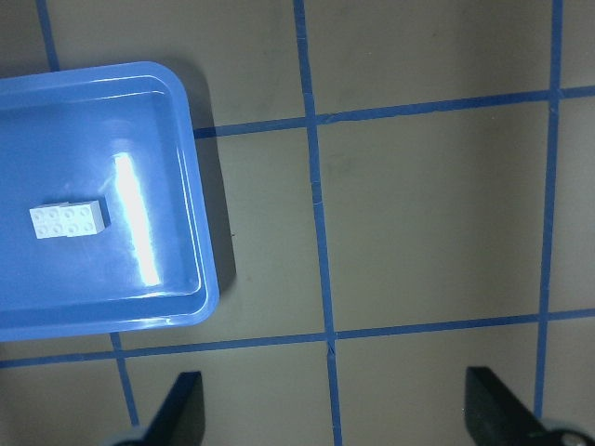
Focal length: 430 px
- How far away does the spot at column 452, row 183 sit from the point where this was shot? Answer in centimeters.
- about 44.3 centimeters
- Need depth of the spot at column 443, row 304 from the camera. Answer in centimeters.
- about 47.8 centimeters
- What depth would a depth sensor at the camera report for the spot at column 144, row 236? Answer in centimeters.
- about 46.5 centimeters
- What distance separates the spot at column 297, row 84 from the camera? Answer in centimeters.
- about 42.1 centimeters
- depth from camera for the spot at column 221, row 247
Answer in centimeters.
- about 46.7 centimeters
